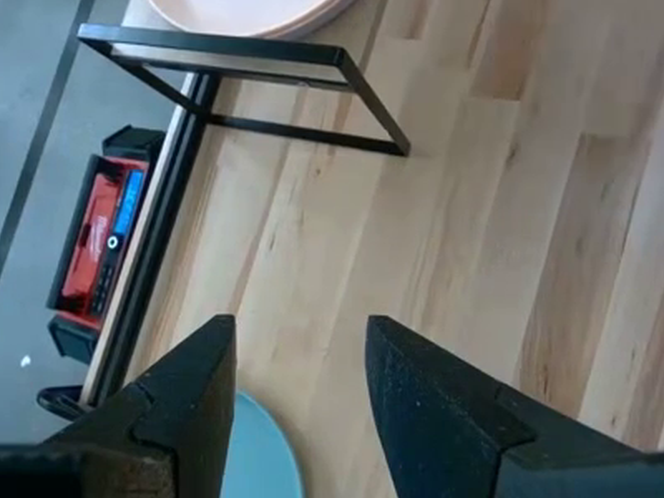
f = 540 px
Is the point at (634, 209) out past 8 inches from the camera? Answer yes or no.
yes
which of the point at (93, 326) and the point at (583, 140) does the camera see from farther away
the point at (93, 326)
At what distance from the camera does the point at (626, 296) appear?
15.2 inches
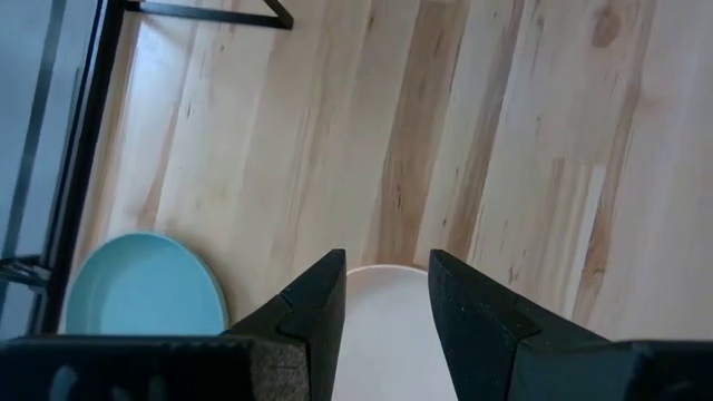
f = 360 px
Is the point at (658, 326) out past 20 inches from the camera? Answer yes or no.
no
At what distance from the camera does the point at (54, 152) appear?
15.8 inches
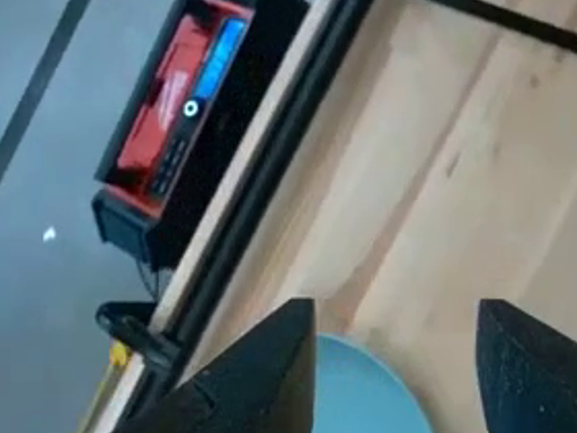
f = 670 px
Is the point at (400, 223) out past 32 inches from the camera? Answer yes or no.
no
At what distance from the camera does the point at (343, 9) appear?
18.2 inches
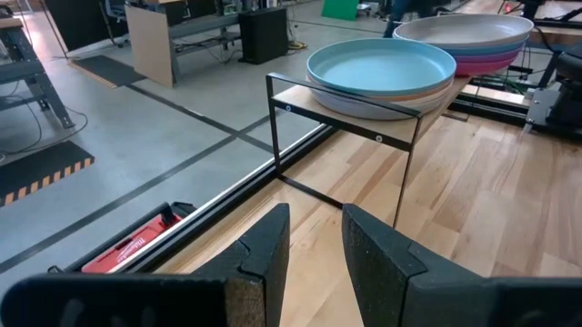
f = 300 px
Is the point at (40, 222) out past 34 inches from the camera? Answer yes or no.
yes
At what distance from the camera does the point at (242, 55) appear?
157.9 inches
